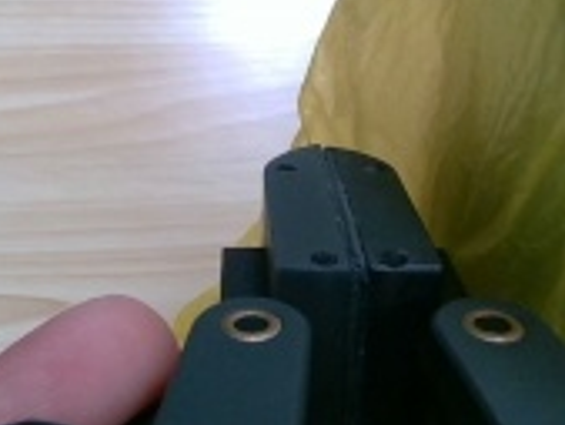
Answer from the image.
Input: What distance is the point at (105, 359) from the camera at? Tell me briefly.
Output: Close to 7.3 cm.
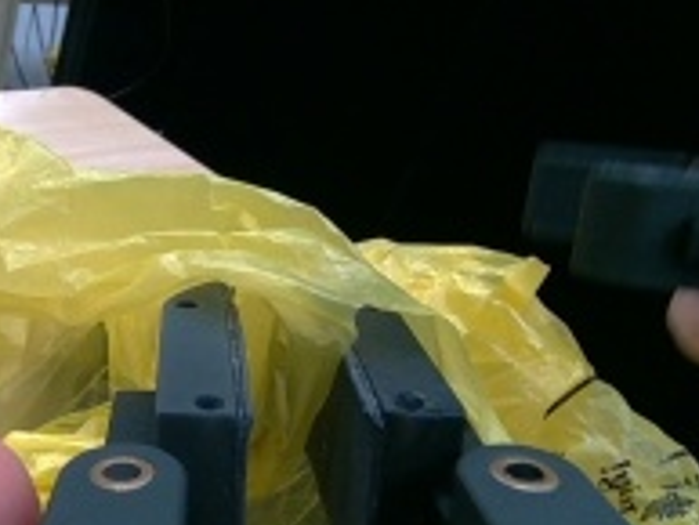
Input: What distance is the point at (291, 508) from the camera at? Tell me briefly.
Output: Close to 11.4 cm.
